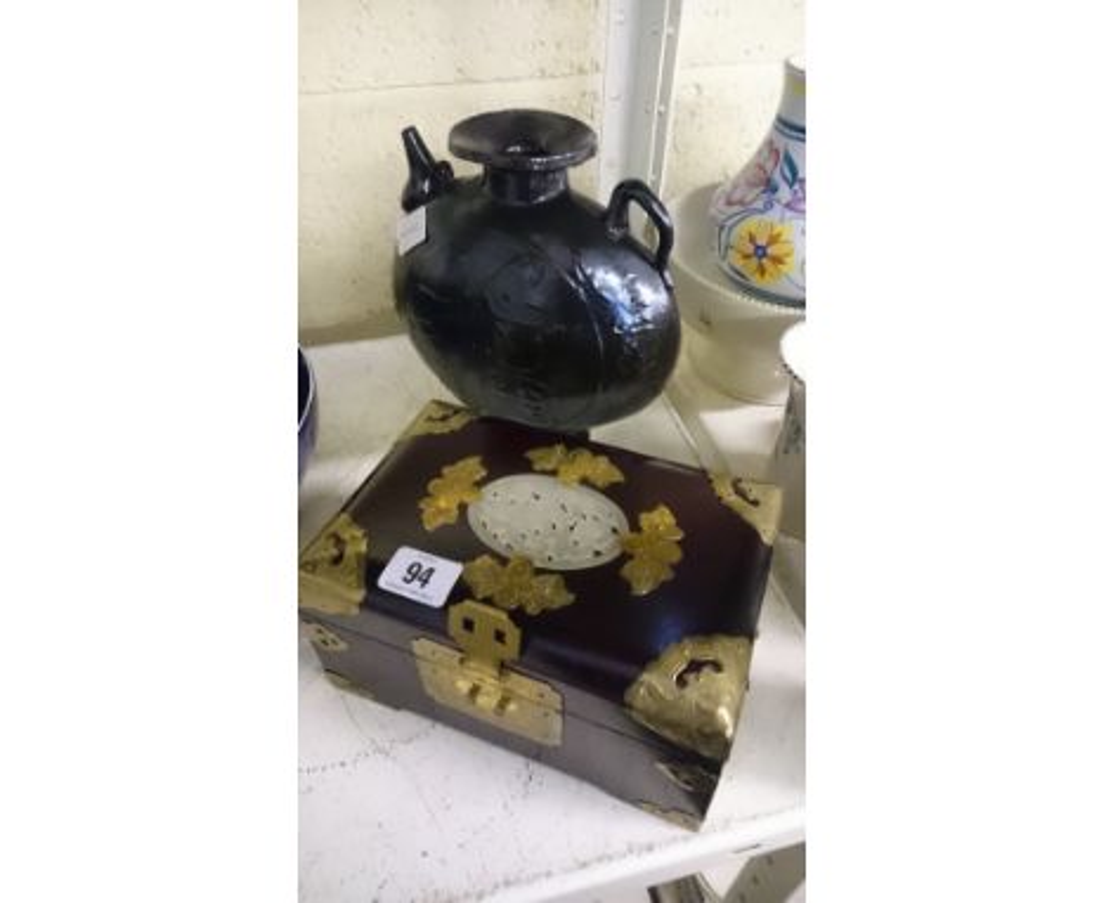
Between the two, the white price tag @ <419, 575> and the brass lock plate @ <488, 674>, which is the larger?
=> the brass lock plate
Am I right that the black pottery flask @ <532, 277> is wider than 40 centimetres? (Y/N)
=> N
Quick question, how long is the wooden jewellery box @ <551, 601>? Write numbers in words.
=> twenty-four centimetres
In the real world, how long is the white vase @ <769, 206>? Write numbers in words.
=> sixteen centimetres
